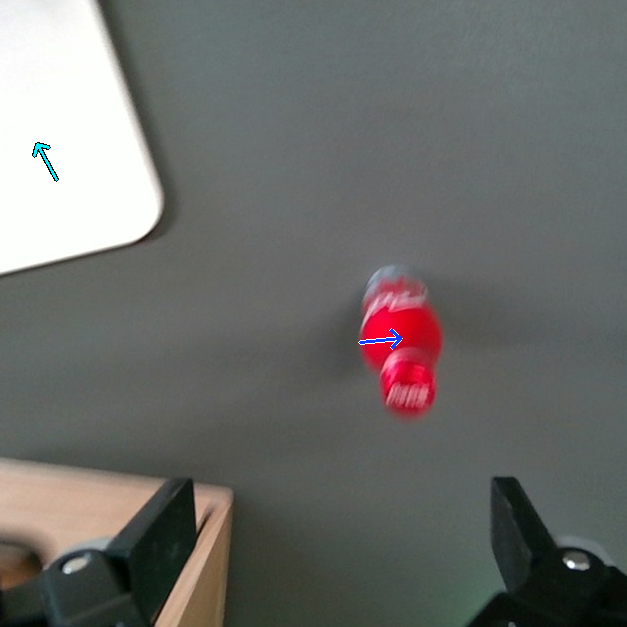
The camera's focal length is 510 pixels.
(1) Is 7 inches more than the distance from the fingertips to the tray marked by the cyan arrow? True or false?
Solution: False
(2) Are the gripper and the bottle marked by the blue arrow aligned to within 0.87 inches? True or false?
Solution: False
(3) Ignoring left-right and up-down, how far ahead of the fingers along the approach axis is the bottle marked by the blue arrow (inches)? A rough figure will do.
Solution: Roughly 5 inches
